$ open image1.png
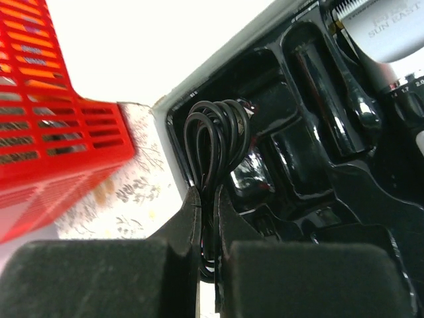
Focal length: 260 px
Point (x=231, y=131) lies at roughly 13.0 cm from the camera.
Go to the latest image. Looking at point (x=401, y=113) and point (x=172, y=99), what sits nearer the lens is point (x=401, y=113).
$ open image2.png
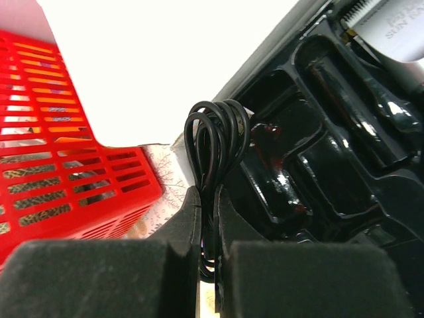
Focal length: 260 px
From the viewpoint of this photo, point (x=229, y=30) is 16.3 cm away.
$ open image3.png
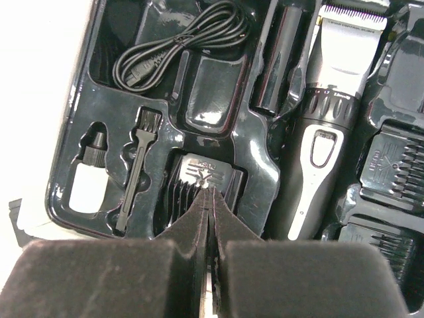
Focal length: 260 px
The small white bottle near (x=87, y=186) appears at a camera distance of 16.9 cm.
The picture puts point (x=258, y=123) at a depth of 16.1 cm.
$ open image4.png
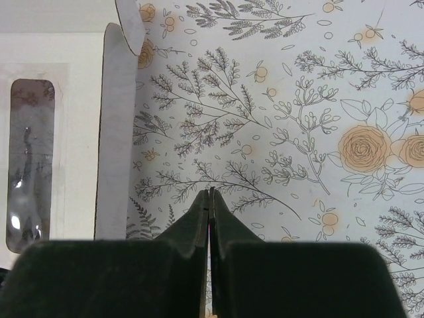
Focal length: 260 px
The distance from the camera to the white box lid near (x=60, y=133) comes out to 20.9 cm.
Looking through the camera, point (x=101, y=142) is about 14.7 cm away.
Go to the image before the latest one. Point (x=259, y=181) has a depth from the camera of 16.2 cm.
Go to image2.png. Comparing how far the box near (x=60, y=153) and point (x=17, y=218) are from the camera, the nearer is point (x=17, y=218).
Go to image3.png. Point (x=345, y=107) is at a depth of 15.7 cm.
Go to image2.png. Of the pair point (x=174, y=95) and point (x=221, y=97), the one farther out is point (x=174, y=95).
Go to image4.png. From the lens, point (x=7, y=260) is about 23.0 cm away.
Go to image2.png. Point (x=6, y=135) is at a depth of 24.2 cm.
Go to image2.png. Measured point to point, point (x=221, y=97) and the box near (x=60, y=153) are 19.3 cm apart.
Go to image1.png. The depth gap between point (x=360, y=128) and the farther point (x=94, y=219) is 31.8 cm.
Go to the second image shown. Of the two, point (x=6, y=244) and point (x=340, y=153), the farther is point (x=6, y=244).
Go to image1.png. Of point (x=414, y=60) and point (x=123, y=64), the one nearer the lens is point (x=414, y=60).
